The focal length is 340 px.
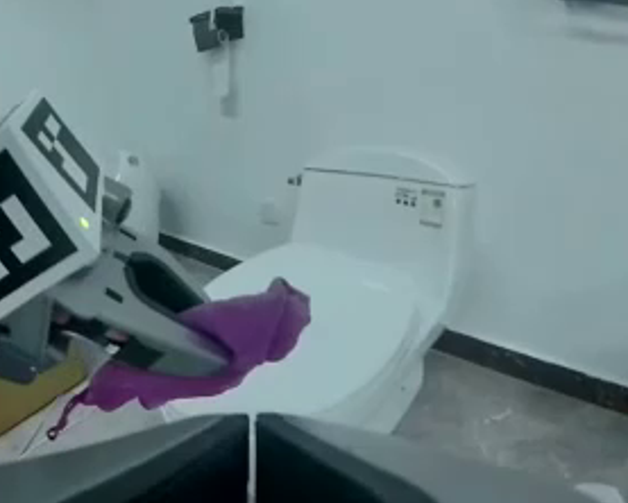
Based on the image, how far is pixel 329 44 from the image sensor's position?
0.934 meters

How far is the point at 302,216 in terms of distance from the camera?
2.710 ft

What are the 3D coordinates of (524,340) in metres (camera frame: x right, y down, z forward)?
(0.619, 0.256, 0.934)

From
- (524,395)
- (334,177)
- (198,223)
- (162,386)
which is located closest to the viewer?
(162,386)

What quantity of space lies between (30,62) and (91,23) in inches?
17.09

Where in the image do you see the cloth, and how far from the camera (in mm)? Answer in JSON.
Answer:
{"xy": [257, 325], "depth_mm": 214}

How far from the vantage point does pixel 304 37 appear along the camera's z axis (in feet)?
3.162

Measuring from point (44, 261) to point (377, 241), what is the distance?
675 millimetres

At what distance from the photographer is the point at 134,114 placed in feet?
5.124

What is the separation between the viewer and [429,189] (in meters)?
0.657

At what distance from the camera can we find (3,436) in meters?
0.634

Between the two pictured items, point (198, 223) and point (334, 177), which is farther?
point (198, 223)

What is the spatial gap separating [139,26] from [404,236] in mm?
1573

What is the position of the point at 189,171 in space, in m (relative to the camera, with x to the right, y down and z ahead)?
(-0.569, -0.378, 1.480)

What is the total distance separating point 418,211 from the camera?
68.1 cm

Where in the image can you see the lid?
(341, 316)

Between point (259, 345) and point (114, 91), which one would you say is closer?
point (259, 345)

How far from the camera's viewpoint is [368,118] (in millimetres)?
968

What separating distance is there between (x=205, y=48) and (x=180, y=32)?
28.2 cm
